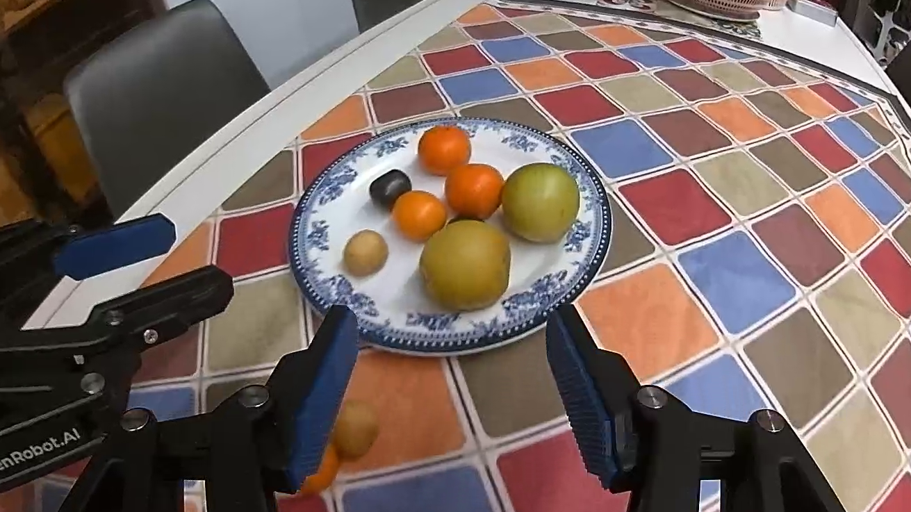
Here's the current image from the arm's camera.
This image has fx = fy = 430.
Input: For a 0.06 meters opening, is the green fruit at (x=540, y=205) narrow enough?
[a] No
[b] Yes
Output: b
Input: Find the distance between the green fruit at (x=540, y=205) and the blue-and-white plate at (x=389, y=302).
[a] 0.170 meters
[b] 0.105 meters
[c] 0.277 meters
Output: b
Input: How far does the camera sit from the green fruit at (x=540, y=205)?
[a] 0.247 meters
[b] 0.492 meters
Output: a
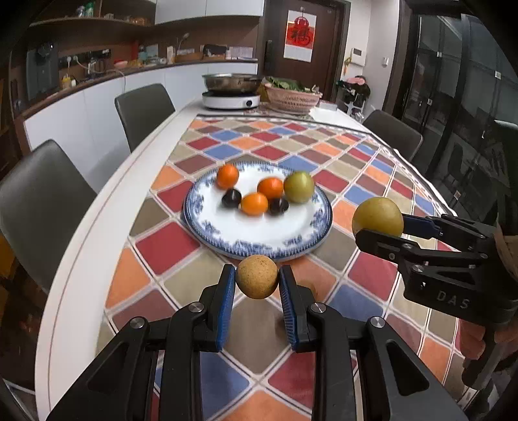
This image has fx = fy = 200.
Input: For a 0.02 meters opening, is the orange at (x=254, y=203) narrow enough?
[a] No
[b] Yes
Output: a
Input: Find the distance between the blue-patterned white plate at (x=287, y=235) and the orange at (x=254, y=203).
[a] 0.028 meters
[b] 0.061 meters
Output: b
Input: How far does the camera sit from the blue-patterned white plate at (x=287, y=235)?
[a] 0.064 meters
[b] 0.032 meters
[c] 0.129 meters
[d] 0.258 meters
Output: d
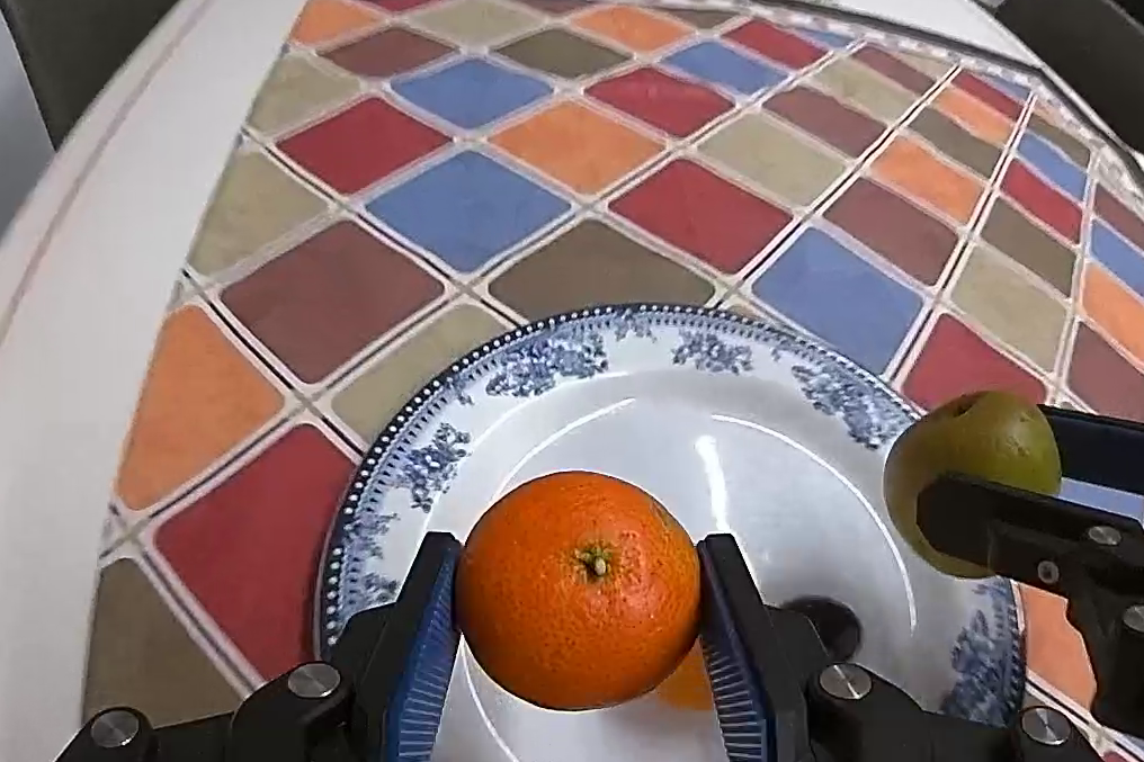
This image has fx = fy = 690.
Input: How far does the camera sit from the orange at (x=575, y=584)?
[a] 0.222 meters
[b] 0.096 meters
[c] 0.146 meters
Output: b
